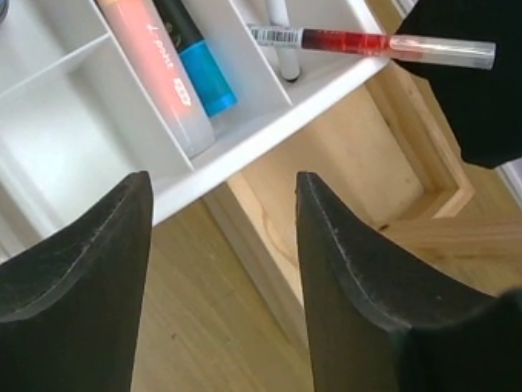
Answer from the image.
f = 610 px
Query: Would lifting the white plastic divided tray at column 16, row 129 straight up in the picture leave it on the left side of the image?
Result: yes
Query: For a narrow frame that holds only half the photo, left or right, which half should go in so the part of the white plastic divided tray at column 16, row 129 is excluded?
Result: right
